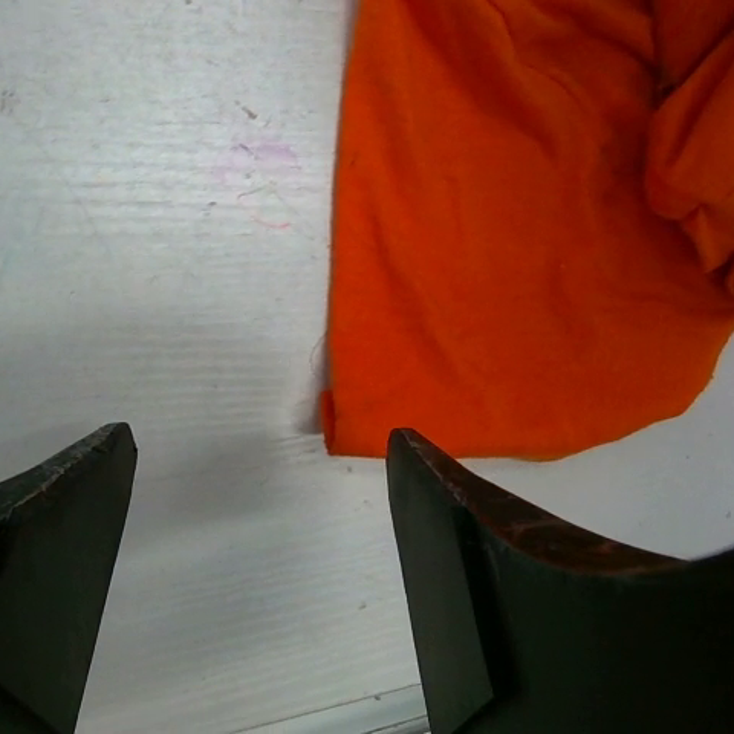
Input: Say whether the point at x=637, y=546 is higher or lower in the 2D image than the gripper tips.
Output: In the 2D image, the point at x=637, y=546 appears lower than the gripper tips.
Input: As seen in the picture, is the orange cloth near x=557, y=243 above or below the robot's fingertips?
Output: The orange cloth near x=557, y=243 appears above the robot's fingertips in the picture.
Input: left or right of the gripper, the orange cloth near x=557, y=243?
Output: For the orange cloth near x=557, y=243, it's right.
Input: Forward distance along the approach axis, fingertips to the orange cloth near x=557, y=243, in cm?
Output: 8.2 centimeters forward.
